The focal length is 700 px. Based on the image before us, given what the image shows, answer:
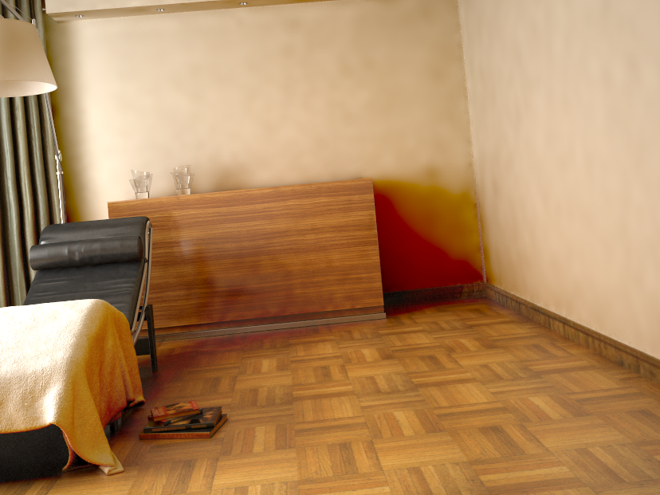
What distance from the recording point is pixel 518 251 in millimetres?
4256

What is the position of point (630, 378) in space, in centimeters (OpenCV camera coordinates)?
(120, 52, 291)

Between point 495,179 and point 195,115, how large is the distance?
2.07 metres

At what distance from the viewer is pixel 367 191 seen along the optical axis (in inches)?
176

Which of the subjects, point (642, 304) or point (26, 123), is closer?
point (642, 304)

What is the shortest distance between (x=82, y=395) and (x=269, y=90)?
9.58 feet

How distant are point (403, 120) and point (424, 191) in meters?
0.52

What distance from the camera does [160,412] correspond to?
274cm

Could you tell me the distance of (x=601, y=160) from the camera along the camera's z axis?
303 centimetres

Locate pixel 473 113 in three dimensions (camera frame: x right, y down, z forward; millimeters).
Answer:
(994, -928, 4839)

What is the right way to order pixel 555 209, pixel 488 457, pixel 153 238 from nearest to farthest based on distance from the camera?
pixel 488 457, pixel 555 209, pixel 153 238

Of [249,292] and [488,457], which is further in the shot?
[249,292]

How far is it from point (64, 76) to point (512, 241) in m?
3.16

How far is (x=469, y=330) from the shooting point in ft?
13.2

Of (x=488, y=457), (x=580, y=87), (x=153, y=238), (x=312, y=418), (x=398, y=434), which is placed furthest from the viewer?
(x=153, y=238)

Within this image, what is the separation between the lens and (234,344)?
4180mm

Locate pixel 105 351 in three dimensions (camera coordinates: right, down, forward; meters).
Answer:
(-0.85, 0.39, 2.72)

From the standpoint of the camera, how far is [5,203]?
4.34m

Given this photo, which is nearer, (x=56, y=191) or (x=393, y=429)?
(x=393, y=429)

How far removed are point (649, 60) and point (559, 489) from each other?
1.54 m

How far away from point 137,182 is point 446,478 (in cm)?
301

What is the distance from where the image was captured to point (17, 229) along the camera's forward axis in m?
4.35

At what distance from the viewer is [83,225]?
3.84 meters
